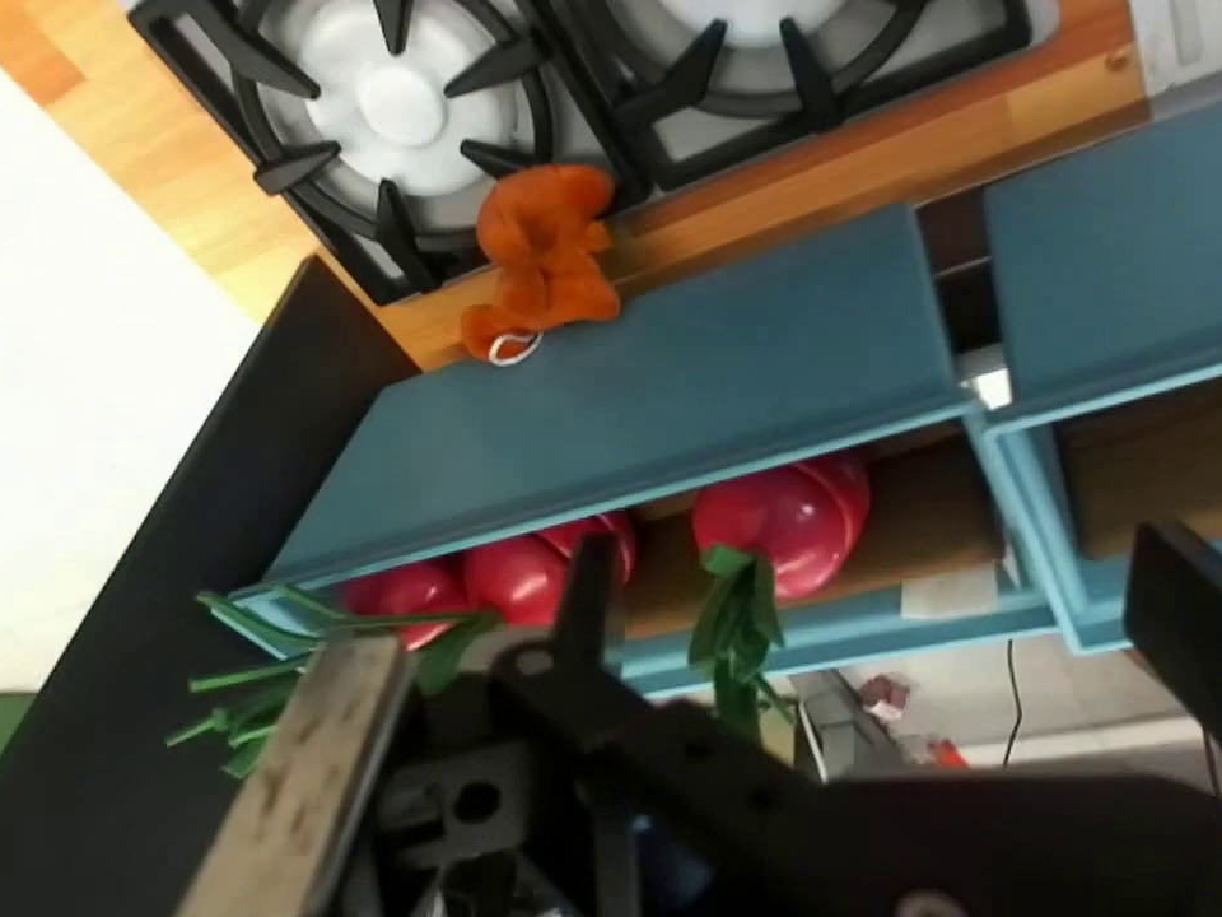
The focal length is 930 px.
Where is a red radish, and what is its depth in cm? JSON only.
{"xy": [418, 587], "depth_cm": 32.6}
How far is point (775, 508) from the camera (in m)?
0.288
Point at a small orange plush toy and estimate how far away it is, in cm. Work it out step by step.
Location: (542, 233)
Edges: (532, 169), (541, 332)
Size in pixels = √((541 - 532)² + (332 - 169)²) = 163 px
Physical size ≈ 5.6 cm
Depth = focal length × physical size / size in pixels = 930 × 5.6 / 163 = 32.0 cm
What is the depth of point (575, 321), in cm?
35.9
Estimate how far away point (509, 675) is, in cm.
11.0
